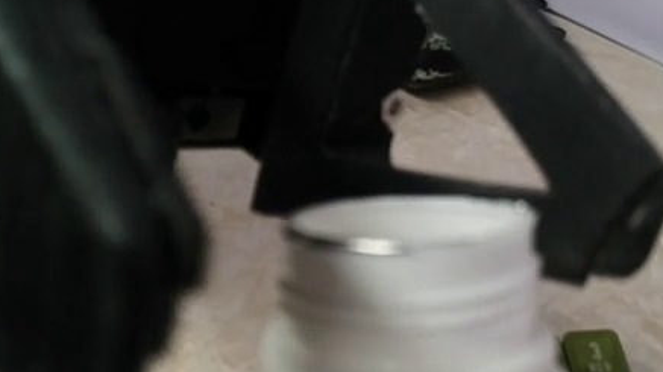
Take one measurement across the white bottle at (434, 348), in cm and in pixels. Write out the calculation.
Actual size: about 2.7 cm
Edges: (263, 348), (556, 348)
Apparent size = 556 - 263 = 293 px
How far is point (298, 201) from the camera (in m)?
0.138
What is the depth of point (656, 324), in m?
0.416
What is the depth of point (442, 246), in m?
0.064
